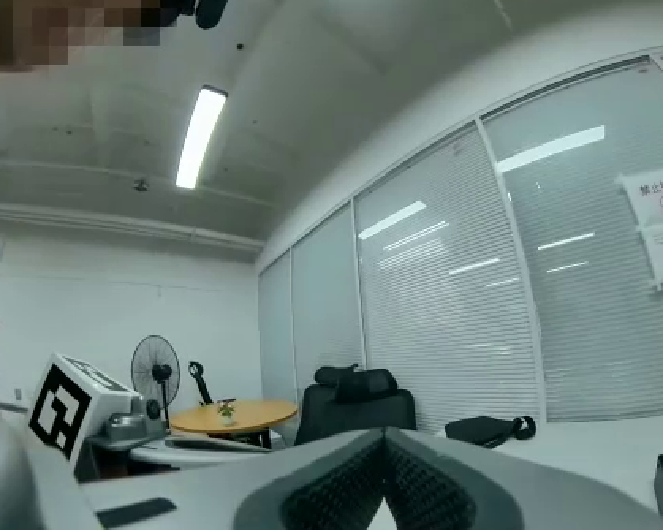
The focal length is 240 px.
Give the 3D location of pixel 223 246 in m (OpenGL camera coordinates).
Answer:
(-1.428, 0.278, -3.214)

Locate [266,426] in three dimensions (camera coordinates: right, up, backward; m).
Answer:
(-0.437, -0.945, -1.252)

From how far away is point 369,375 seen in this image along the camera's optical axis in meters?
1.238

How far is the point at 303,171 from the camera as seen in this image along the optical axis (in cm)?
279.0

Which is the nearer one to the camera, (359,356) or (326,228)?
(359,356)

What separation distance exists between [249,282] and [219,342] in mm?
932

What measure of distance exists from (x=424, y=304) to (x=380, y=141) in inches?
51.32

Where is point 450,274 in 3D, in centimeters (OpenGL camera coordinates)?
(59.9, -3.3, -112.0)

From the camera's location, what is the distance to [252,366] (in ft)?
9.992

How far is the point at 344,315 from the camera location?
175.4 centimetres

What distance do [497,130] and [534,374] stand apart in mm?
1241

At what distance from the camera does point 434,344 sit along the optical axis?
1110mm

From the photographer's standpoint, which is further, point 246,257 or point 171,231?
point 246,257

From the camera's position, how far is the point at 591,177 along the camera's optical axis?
0.632 m

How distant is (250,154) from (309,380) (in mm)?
2655

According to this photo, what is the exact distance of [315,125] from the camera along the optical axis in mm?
2598

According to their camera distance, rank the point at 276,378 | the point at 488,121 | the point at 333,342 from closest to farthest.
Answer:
1. the point at 488,121
2. the point at 333,342
3. the point at 276,378

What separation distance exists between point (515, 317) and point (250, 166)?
3.282 meters

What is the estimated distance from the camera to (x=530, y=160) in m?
0.869

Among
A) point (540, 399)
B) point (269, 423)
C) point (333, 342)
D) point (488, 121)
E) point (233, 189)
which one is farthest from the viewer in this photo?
point (233, 189)

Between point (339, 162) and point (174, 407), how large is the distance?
327.3 cm

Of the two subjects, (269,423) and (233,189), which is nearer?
(269,423)

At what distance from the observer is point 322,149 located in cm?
251.8
